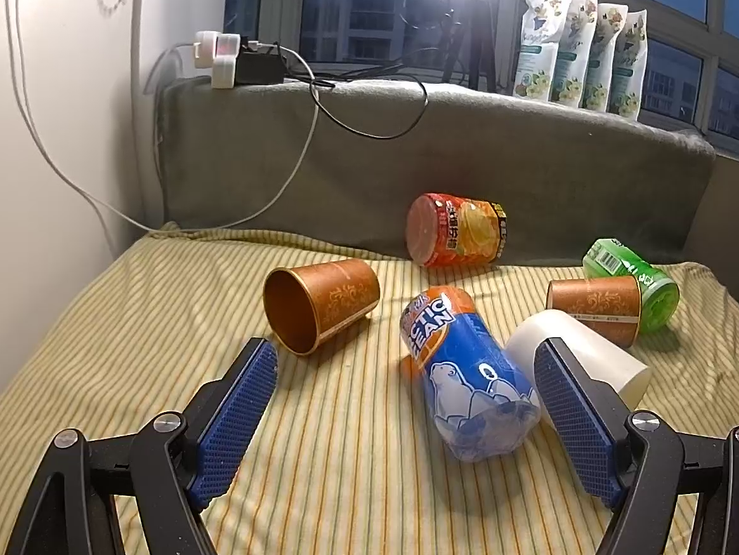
Quick check: is the blue-and-orange cup at pixel x=470, y=374 too wide for fingers that open to 2 centimeters?
Answer: yes
Left or right: in which direction does the green cup at pixel x=658, y=300 need to move to be horizontally centred, with the camera kept still?
Answer: left
Which way must the green cup at pixel x=658, y=300 move to reach the orange printed cup at pixel x=454, y=232, left or right?
Answer: left
With the green cup at pixel x=658, y=300 as the goal, is the required motion of the striped cloth at pixel x=351, y=451 to the left or to the right in the image?
Answer: right
